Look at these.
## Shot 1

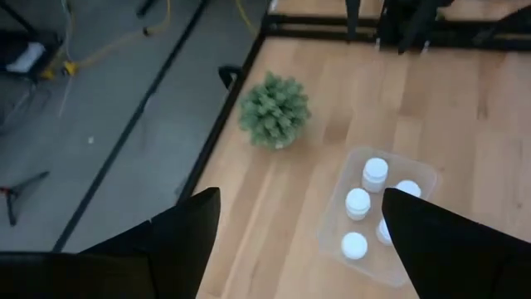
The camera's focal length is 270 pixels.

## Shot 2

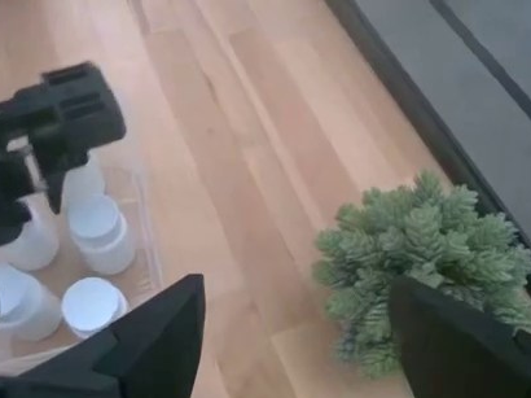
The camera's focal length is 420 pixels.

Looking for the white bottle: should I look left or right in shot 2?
left

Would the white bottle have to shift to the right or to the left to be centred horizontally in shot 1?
left

